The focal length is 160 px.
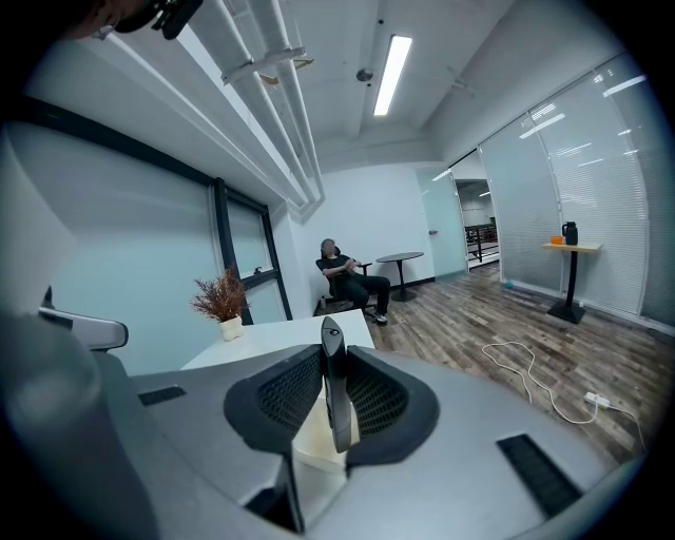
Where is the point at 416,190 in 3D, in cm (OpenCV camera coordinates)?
(157.7, -155.9, 281.2)

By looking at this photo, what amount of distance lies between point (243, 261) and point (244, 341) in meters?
1.124

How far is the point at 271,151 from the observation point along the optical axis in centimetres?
130.9

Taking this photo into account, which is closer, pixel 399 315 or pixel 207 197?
pixel 207 197

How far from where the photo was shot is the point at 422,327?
164.1 cm

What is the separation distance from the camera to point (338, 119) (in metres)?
2.193

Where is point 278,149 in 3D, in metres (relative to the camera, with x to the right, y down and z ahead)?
(-0.533, -1.089, 1.210)

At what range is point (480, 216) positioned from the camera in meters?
2.679

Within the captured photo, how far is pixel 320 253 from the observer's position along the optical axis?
303.4cm

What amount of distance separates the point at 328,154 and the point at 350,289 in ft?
8.970

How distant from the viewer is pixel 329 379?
3.63 inches

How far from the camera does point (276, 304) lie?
1.939 metres

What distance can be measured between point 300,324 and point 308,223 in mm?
2659

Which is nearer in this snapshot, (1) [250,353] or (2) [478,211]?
(1) [250,353]

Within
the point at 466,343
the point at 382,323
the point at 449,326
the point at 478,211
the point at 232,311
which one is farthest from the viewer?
the point at 478,211

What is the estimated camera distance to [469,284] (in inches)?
95.31

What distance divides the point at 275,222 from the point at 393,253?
2.163 metres
